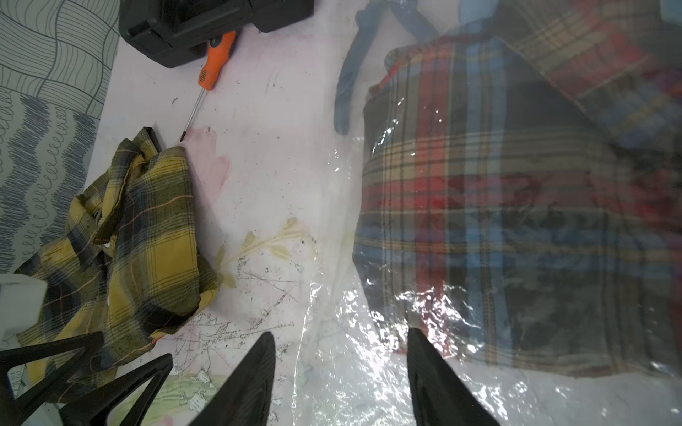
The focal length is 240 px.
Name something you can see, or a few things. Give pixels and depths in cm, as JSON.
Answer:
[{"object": "red plaid shirt", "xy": [498, 221], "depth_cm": 13.3}, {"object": "orange-handled screwdriver", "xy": [216, 62], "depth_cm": 28.8}]

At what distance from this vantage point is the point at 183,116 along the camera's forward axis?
1.083 feet

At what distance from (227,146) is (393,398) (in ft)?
0.998

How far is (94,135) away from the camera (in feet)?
1.425

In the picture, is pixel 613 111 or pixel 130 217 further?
pixel 130 217

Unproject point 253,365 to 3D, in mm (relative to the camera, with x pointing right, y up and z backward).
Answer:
(-26, -45, -74)

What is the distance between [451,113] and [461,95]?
0.011 metres

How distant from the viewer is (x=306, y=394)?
0.769 feet

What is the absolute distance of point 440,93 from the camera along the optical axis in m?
0.145

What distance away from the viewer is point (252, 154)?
281 millimetres

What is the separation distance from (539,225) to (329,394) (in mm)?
218

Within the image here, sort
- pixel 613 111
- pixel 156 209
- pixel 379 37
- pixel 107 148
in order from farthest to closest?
pixel 107 148, pixel 156 209, pixel 379 37, pixel 613 111

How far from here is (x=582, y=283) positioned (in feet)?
0.406

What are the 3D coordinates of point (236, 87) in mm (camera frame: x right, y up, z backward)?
(-126, 141, -296)

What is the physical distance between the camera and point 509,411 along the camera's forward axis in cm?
17.7

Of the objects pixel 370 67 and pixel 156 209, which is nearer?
pixel 370 67

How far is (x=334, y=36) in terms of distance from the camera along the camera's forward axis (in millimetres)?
250
